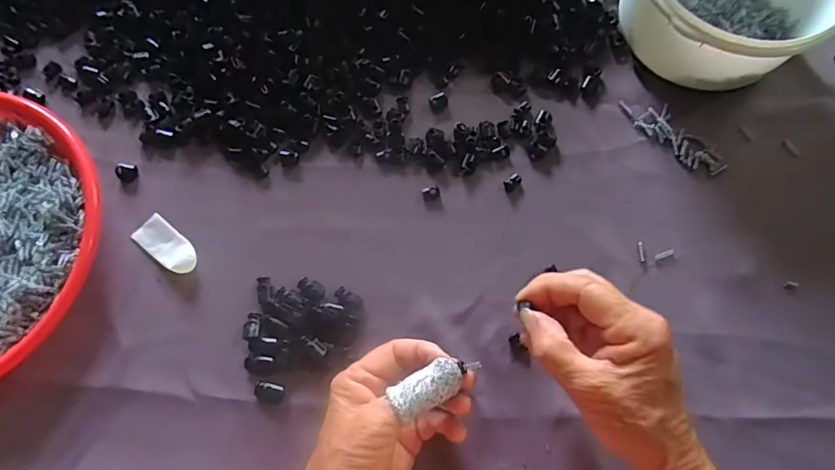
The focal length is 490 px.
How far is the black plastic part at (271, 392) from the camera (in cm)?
34.9
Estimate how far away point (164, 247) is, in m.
0.38
